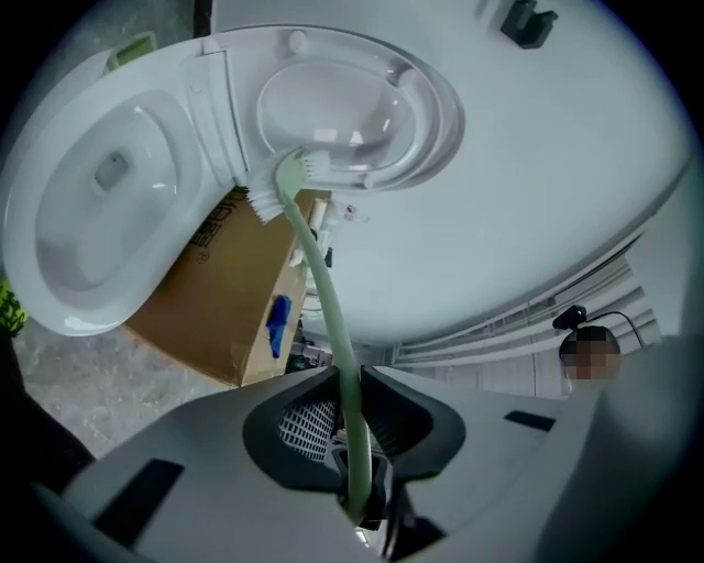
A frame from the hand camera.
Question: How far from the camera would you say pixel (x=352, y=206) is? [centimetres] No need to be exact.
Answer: 71 cm

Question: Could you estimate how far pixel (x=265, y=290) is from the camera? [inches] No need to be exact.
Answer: 13 in

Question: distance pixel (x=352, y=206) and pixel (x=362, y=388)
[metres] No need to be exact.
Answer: 0.73 m

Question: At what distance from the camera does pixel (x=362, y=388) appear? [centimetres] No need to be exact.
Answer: 10 cm

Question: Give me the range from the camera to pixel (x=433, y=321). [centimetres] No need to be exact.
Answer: 187 cm

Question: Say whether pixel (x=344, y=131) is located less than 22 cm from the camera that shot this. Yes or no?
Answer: no

